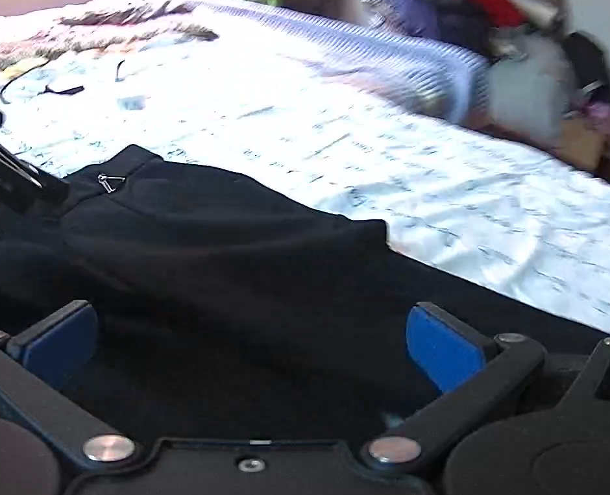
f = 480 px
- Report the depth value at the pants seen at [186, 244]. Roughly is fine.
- That's 377 mm.
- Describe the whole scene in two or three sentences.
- A black garment, which looks like a pair of pants, lies spread across a bed with a white patterned sheet. A gripper with two blue-padded fingers is in the foreground, and another dark device is partly visible at the left edge. Bunched fabric and assorted clutter can be seen in the background.
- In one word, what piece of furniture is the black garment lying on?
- Bed
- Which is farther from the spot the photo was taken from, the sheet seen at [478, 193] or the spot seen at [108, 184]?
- The farther one is the sheet.
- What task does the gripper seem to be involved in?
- It seems to be handling or folding a piece of clothing laid out on a bed.
